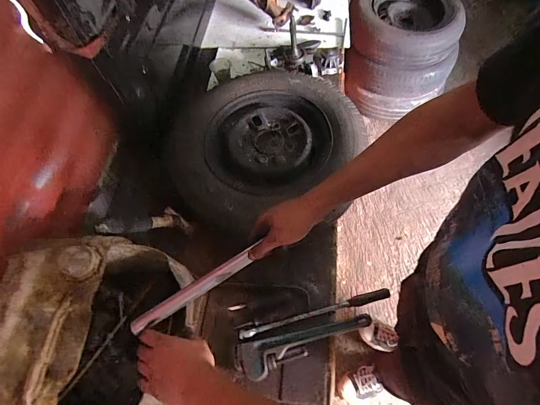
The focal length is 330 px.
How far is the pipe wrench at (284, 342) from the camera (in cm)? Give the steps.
Edge pixels: (236, 365), (371, 318)
Physical size parallel to the image plane ≈ 30.6 cm
Size in the image = √((371 - 236)² + (365 - 318)²) = 143 px
Depth = focal length · physical size / size in the image = 330 · 30.6 / 143 = 70.6 cm
